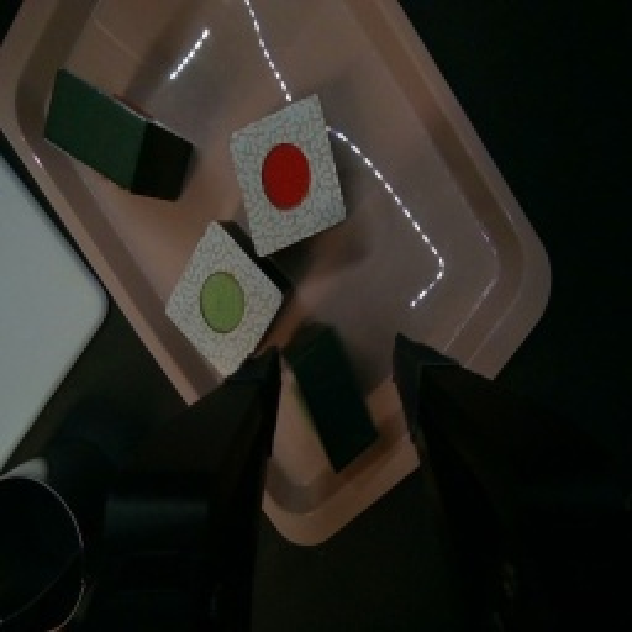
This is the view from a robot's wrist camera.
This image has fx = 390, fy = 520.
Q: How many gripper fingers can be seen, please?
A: Two gripper fingers can be seen.
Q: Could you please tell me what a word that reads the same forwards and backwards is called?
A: It is called a palindrome.
Q: What's the depth of the dark green block near column 119, row 132 in this frame (mm)? Return JSON.
A: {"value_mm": 130}
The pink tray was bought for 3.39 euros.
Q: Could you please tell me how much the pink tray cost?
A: The pink tray cost 3.39 euros.
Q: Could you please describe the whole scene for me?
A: A pinkish tray sits on a dark surface and holds several dark green blocks, two of which show pale, speckled faces with a coloured oval in the middle. Dark gripper fingers reach in from the bottom of the view, and part of a white object is visible at the left. The lighting is dim, with dotted bright reflections on the tray.
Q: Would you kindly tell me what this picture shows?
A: The picture shows a dimly lit view from above of a gripper reaching towards toy-like blocks that resemble sushi rolls in a shallow container.
Q: How far would I have to move to get from the dark green block near column 119, row 132 to the pink tray near column 371, row 201 in a straight line (mm)? Return JSON.
A: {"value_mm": 98}
